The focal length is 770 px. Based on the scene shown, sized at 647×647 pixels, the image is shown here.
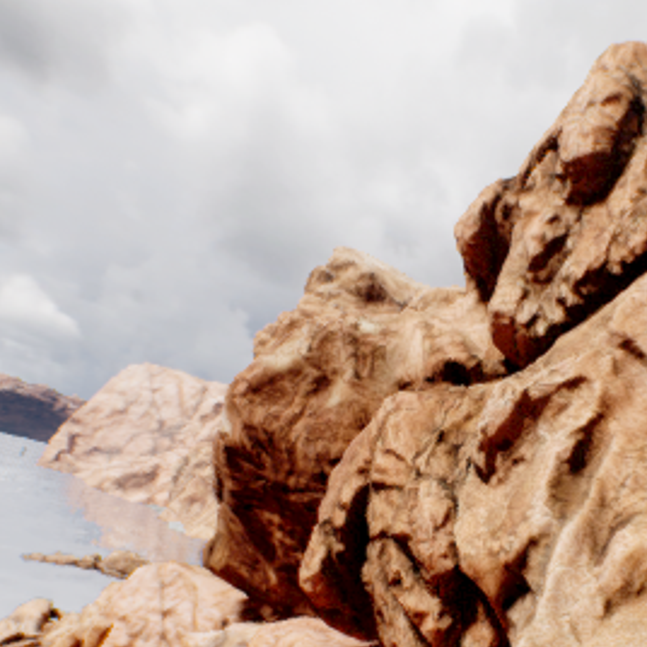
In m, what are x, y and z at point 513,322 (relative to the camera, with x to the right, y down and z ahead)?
(5.90, 0.01, 23.35)

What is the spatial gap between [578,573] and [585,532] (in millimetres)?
979

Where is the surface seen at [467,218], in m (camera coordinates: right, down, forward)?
(5.75, -3.96, 30.43)

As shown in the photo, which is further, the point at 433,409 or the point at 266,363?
the point at 266,363

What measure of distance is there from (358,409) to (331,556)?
10.1 meters

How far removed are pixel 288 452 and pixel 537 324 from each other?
15.1 meters

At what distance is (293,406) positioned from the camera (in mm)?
34871

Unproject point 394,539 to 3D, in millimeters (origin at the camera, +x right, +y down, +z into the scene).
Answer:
(1964, 5887, 20311)

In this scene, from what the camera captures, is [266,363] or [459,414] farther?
[266,363]

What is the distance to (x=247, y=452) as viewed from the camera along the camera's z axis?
35.8m

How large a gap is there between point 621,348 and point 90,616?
4184cm

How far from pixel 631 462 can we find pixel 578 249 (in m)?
8.02

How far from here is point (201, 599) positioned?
4504 centimetres

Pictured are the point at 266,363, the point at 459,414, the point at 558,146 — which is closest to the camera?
the point at 459,414

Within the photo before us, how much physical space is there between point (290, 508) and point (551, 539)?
69.5 ft

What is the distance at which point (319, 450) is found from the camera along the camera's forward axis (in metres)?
33.3

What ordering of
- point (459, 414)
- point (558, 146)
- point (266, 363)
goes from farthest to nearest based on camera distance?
point (266, 363) > point (558, 146) > point (459, 414)

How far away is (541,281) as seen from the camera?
23.0 m

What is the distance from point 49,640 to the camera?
48090 mm

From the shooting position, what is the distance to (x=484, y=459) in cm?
1840

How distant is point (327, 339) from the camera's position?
3395 cm

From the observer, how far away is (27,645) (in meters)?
47.1
